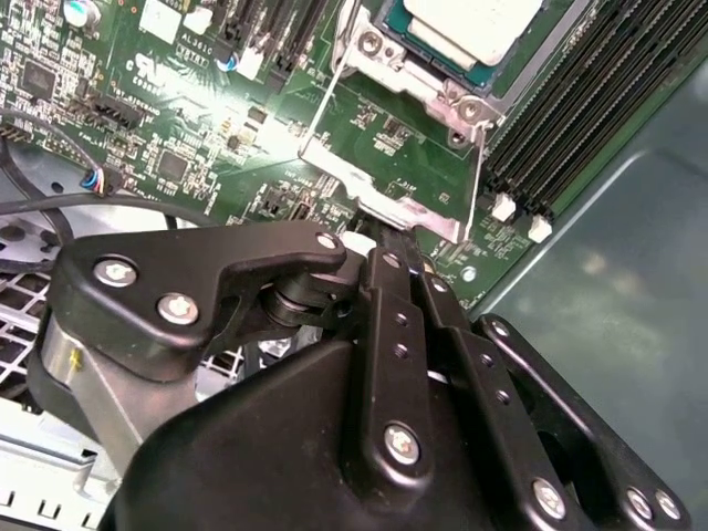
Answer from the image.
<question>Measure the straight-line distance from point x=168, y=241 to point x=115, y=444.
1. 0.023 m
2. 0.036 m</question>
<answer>2</answer>
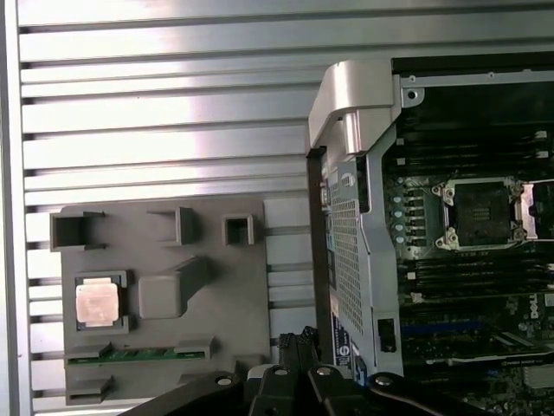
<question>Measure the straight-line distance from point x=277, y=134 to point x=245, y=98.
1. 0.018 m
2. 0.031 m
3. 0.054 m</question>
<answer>3</answer>
